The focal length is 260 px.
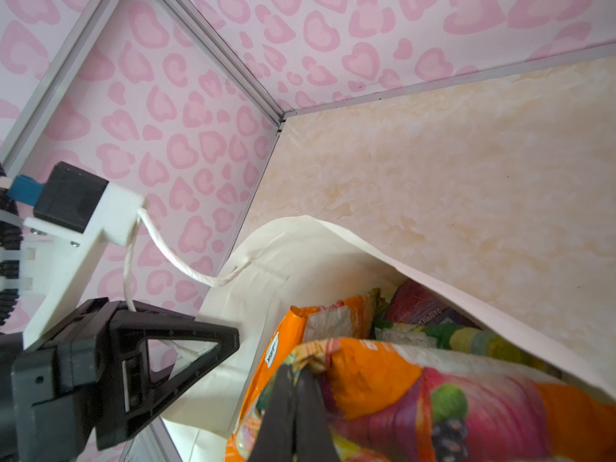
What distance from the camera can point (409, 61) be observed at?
18.25 inches

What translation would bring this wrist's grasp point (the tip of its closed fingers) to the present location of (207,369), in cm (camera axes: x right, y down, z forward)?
(-6.2, 3.8, 7.8)

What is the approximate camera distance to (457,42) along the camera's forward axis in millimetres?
409

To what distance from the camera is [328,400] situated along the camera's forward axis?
0.088 m

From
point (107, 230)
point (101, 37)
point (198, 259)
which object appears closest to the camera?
point (107, 230)

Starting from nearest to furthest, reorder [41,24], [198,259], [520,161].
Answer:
[520,161]
[41,24]
[198,259]

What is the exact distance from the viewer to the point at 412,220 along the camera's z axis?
15.19 inches

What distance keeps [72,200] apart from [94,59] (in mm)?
479

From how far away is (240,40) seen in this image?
55.5 cm

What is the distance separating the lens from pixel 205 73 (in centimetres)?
58.1

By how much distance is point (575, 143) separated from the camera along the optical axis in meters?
0.312

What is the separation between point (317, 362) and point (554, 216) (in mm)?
343

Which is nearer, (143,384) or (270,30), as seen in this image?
(143,384)

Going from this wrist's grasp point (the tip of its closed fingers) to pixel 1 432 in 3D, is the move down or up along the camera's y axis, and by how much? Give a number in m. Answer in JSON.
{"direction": "down", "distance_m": 0.036}

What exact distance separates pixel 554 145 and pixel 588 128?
0.100 ft

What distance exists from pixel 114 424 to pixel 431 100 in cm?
53.1

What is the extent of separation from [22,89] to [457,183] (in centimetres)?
67.0

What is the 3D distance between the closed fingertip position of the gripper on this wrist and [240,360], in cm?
13.4

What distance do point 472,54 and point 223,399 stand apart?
541mm

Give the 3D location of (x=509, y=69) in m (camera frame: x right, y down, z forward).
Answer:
(0.289, -0.219, 0.394)

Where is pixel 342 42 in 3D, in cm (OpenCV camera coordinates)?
(6.0, -32.0, 47.6)

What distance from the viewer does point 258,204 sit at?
2.011 ft

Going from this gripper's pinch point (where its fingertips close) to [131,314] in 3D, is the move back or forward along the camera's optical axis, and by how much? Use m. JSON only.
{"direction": "forward", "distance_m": 0.053}

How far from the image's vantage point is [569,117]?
0.324 meters

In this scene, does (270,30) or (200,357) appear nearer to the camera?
(200,357)

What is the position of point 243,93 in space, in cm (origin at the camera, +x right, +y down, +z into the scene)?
(-16.8, -33.2, 66.0)

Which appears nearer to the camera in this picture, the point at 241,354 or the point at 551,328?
the point at 241,354
